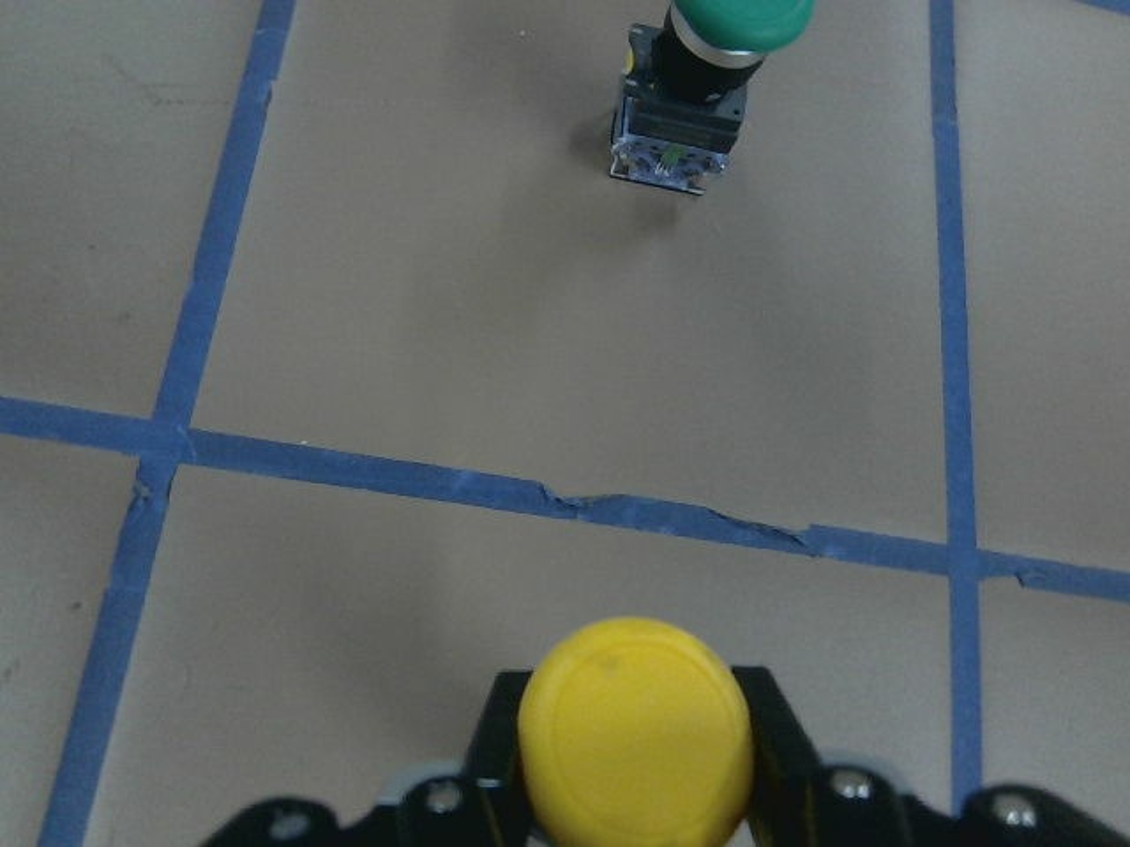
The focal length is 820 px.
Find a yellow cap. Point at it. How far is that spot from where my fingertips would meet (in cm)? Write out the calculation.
Where the fingertips would meet: at (629, 719), depth ≈ 16.0 cm
Yellow cap: at (632, 719), depth ≈ 13.2 cm
Ahead = object depth - fingertip depth = 13.2 - 16.0 = -2.8 cm
Right of the fingertips ≈ -0.1 cm
Down from the fingertips ≈ -1.0 cm
Distance = √(ahead² + right² + down²) = √((-2.8)² + (-0.1)² + (-1.0)²) = 3.0 cm
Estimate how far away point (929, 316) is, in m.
0.275
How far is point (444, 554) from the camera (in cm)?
22.9
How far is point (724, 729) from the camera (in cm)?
13.2
